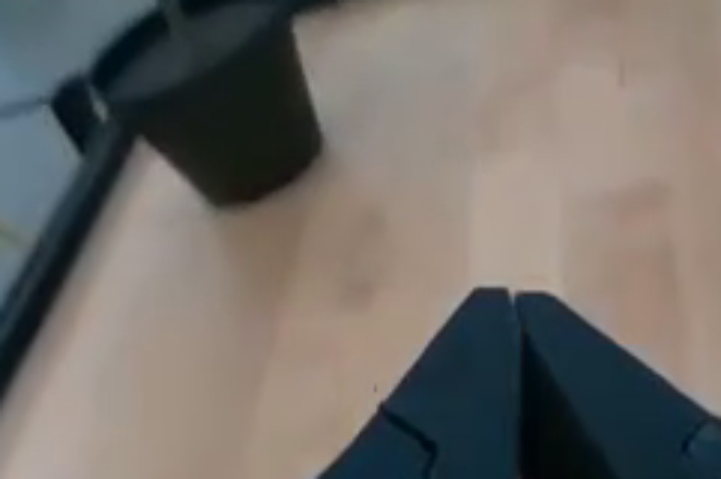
- Let me know the depth of the black plant pot seen at (207, 94).
a. 49.5 centimetres b. 12.1 centimetres c. 24.5 centimetres
- a
- Is the width of the black plant pot seen at (207, 94) above 21 centimetres?
a. No b. Yes
- a
